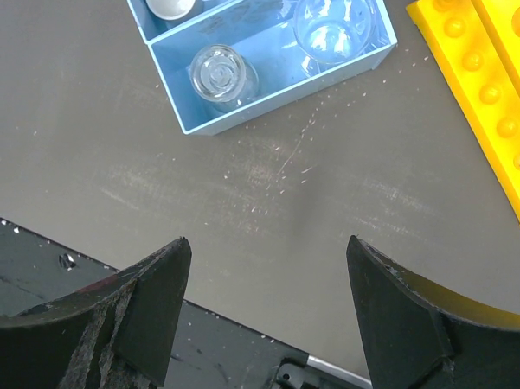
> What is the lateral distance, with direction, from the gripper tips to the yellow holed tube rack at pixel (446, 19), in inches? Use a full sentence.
For the fingers to line up with the yellow holed tube rack at pixel (446, 19), the hand should shift 5.7 inches right.
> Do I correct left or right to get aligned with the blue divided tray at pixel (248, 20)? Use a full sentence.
With the gripper as reference, the blue divided tray at pixel (248, 20) sits to the left.
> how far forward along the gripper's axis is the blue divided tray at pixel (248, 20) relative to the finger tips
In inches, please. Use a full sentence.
The along-axis distance from the fingertips to the blue divided tray at pixel (248, 20) works out to 8.5 inches.
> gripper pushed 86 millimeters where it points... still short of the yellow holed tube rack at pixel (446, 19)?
Yes.
